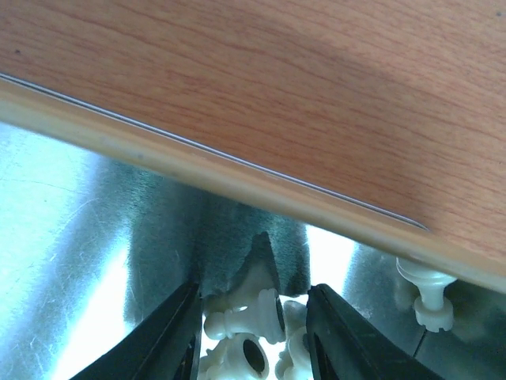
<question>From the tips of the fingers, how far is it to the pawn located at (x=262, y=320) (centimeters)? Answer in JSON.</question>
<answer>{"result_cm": 0.5}</answer>
